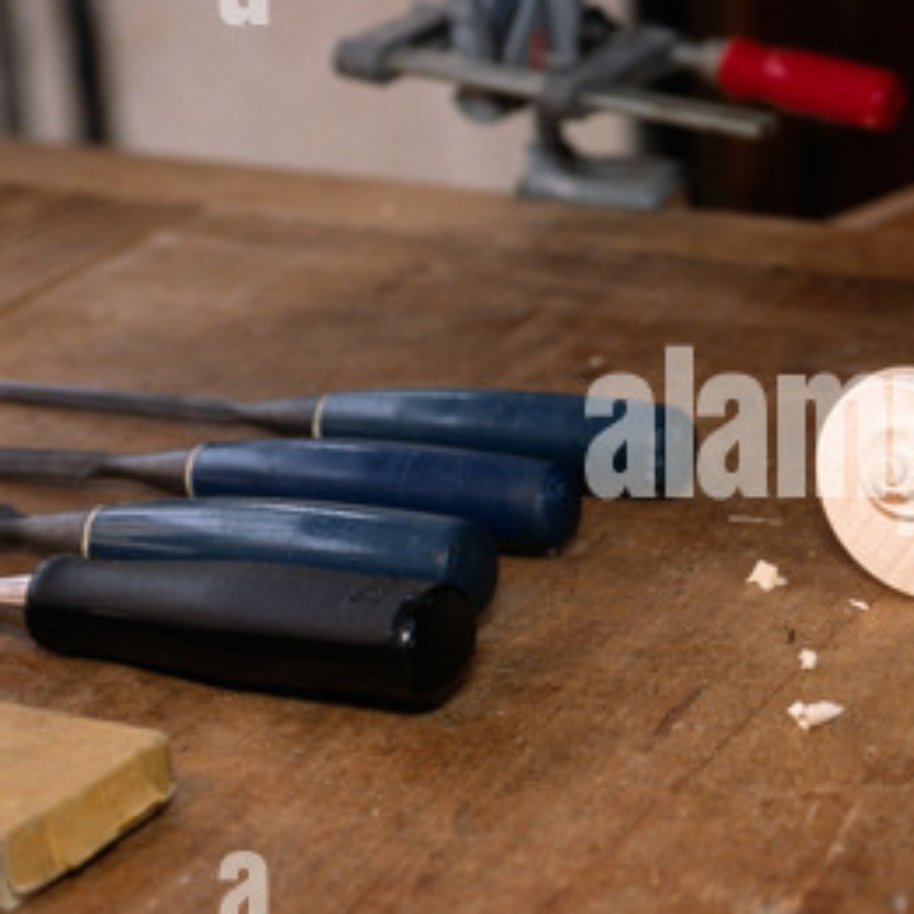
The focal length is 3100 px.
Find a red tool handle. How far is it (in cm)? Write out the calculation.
Pixel: (810, 85)
Edge pixels: (719, 64), (901, 106)
Size in pixels = sqrt((901 - 719)^2 + (106 - 64)^2) = 187 px
Actual size: about 8.0 cm
Depth = focal length * actual size / size in pixels = 3100 * 8.0 / 187 = 132.6 cm
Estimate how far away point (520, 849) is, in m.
0.857
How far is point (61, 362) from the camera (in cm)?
119.5
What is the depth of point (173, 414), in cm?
112.9
